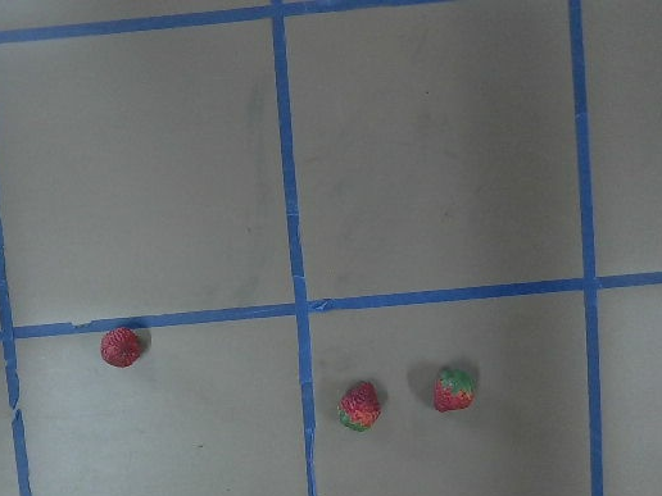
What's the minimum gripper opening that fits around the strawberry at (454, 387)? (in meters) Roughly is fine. Approx. 0.03 meters
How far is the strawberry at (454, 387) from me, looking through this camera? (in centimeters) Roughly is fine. Approx. 47 centimeters
